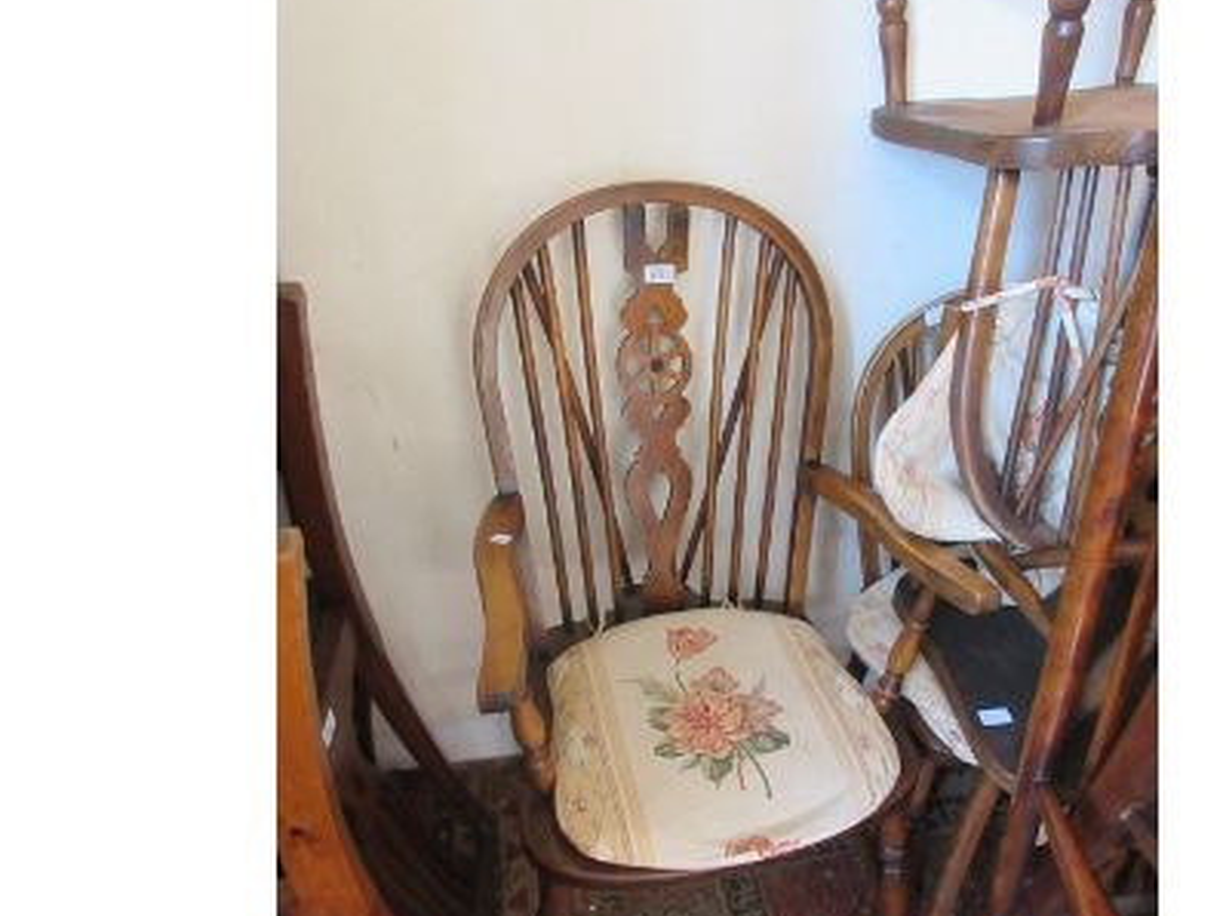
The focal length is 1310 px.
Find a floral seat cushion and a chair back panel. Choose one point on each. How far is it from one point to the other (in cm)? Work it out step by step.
Floral seat cushion: at (711, 742), depth ≈ 146.9 cm
Chair back panel: at (656, 401), depth ≈ 163.8 cm
Offset in the image plane ≈ 40.7 cm
Depth offset = 163.8 - 146.9 = 16.9 cm
Straight-line distance = √(offset in the image plane² + depth offset²) = √(40.7² + 16.9²) = 44.1 cm
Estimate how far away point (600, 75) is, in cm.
154.5
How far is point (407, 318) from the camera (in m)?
1.64
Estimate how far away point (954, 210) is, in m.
1.73
